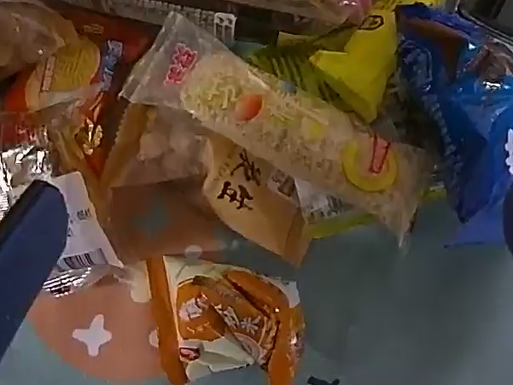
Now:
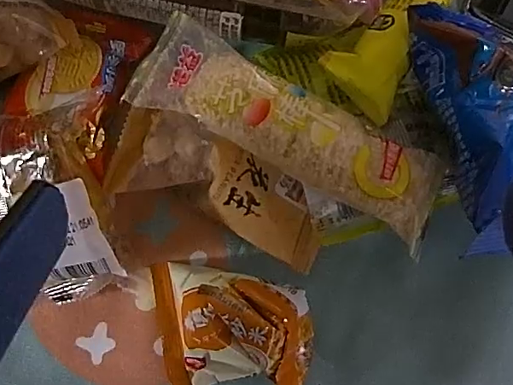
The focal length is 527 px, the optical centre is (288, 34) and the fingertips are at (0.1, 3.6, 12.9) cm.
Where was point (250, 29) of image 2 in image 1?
[243, 29]
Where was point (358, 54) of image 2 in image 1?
[348, 52]
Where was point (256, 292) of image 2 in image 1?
[249, 283]
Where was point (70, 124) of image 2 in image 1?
[69, 119]
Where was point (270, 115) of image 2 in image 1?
[261, 111]
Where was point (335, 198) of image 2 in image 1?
[326, 192]
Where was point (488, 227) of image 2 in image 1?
[473, 218]
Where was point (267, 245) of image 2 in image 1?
[259, 238]
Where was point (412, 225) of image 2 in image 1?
[401, 218]
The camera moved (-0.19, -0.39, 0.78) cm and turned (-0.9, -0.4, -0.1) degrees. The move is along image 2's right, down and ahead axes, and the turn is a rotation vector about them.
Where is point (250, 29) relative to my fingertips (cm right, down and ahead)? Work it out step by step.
Match in image 1: (243, 29)
Lens distortion: small
With the camera's turn undone = (243, 29) rotated by (0.9, 0.4, 0.1) degrees = (247, 21)
Parallax in y = 21 - 29 = -8 px, too small to triangulate
Depth by eye ≈ 22.0 cm
Right of the camera = (x - centre x) × depth / focal length = (250 - 288) × 22.0 / 527 = -1.6 cm
Down from the camera = (y - centre y) × depth / focal length = (29 - 34) × 22.0 / 527 = -0.2 cm
Offset = (right, down, depth) - fingertips = (-1.6, -0.2, 22.0) - (0.1, 3.6, 12.9) = (-1.7, -3.8, 9.1) cm
Between the fingers? no
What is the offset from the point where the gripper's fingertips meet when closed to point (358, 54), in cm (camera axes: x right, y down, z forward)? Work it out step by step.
Match in image 1: (348, 52)
Lens distortion: small
With the camera's turn undone = (348, 52) rotated by (0.9, 0.4, 0.1) degrees = (352, 44)
Parallax in y = 44 - 54 = -10 px
Pixels from centre = 44 - 34 = 10 px
Depth = (focal length × move down - pixels from centre × move ahead) / parallax = (527 × (-0.39) - 10 × 0.78) / (-10) = (-205.53 - 7.8) / (-10) = -213.33 / (-10) = 21.3 cm
Right of the camera = (x - centre x) × depth / focal length = (358 - 288) × 21.3 / 527 = 2.8 cm
Down from the camera = (y - centre y) × depth / focal length = (54 - 34) × 21.3 / 527 = 0.8 cm
Offset = (right, down, depth) - fingertips = (2.8, 0.8, 21.3) - (0.1, 3.6, 12.9) = (2.7, -2.8, 8.4) cm
Between the fingers? no
